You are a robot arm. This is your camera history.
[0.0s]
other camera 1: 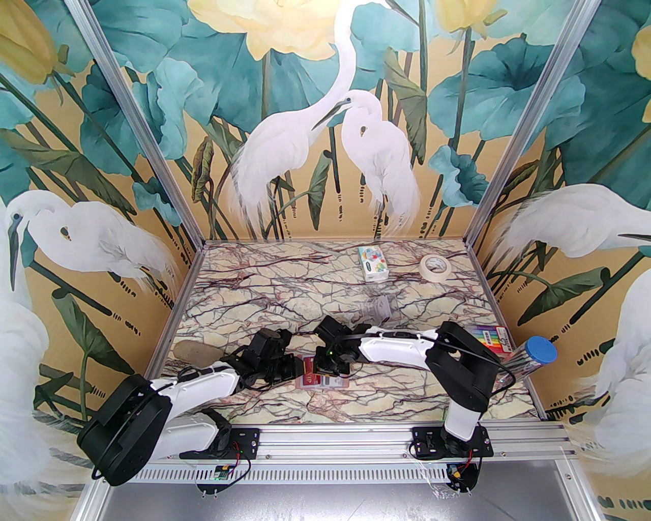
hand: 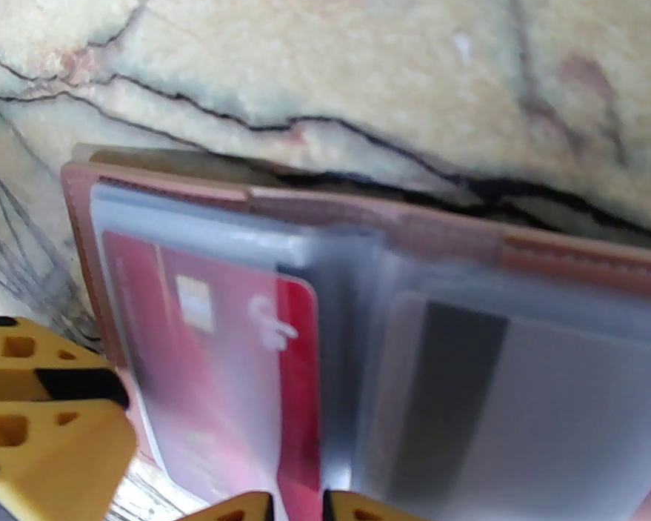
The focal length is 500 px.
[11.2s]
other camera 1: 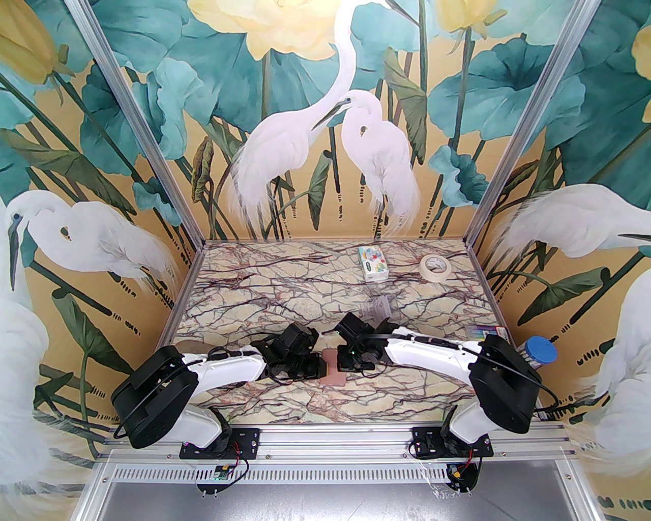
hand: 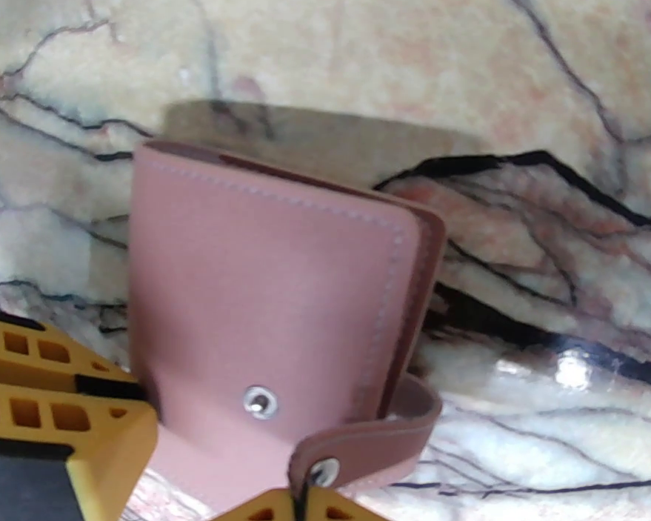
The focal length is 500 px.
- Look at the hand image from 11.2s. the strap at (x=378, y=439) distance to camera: 0.098 m
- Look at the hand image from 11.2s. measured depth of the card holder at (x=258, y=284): 0.103 m
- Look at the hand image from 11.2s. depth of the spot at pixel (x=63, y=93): 0.134 m
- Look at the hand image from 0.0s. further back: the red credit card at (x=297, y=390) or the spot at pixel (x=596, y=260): The red credit card at (x=297, y=390)
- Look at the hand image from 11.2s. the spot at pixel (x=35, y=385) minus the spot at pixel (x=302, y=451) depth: 0.027 m
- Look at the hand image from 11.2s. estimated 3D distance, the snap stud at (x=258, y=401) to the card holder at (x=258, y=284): 0.028 m
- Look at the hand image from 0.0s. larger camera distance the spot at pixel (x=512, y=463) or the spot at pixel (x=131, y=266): The spot at pixel (x=131, y=266)
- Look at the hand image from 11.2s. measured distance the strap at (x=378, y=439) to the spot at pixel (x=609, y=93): 0.089 m
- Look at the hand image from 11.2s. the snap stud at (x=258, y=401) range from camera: 0.111 m
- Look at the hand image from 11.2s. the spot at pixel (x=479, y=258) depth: 0.110 m
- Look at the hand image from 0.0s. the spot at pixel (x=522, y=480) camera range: 0.079 m
